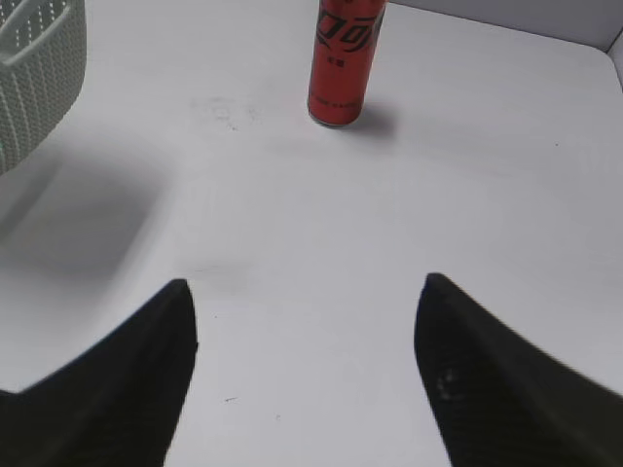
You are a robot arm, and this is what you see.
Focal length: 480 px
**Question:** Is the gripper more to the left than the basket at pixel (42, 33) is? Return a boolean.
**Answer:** False

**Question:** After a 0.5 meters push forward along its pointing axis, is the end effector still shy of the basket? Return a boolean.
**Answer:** False

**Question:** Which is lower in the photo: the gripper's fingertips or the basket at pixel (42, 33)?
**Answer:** The gripper's fingertips

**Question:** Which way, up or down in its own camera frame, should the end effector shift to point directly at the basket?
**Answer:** up

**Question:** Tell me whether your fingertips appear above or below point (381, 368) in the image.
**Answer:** Above

